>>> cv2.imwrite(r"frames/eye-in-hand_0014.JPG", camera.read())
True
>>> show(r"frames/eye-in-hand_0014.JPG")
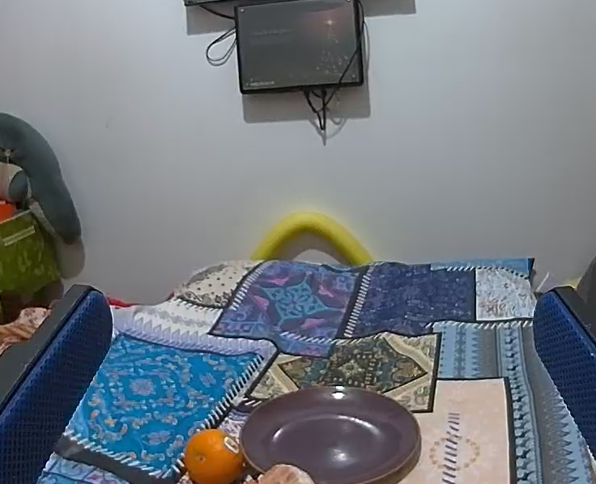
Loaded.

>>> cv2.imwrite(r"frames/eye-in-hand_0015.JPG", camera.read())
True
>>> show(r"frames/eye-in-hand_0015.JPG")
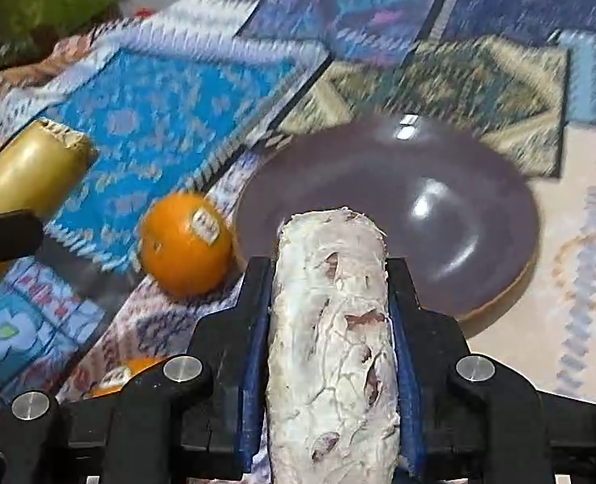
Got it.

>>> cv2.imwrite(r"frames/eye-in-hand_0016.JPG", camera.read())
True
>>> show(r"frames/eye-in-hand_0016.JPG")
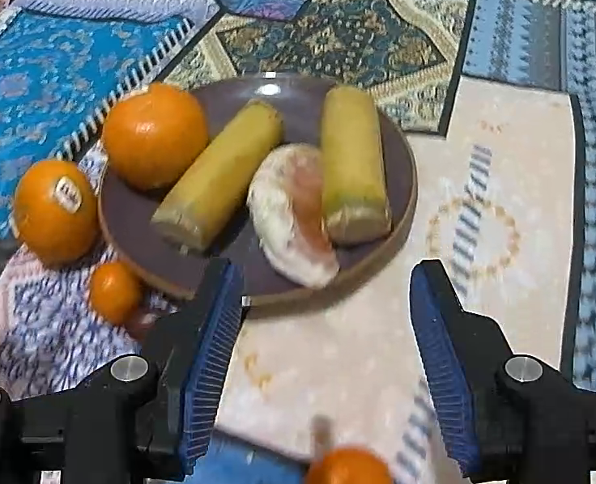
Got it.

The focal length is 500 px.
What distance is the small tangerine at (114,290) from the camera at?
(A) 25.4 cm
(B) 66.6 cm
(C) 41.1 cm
(A)
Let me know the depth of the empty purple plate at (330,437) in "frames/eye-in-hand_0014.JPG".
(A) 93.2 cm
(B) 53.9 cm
(B)
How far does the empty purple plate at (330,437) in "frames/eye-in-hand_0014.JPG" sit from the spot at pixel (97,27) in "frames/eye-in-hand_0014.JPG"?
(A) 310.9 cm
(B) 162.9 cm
(B)
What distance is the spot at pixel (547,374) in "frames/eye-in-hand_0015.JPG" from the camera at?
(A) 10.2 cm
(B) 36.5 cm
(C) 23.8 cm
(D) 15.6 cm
(C)
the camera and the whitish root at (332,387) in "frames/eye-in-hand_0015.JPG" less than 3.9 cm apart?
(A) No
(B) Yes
(A)
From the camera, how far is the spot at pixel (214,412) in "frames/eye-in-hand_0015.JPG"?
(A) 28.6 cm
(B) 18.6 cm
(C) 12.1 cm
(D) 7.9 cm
(D)
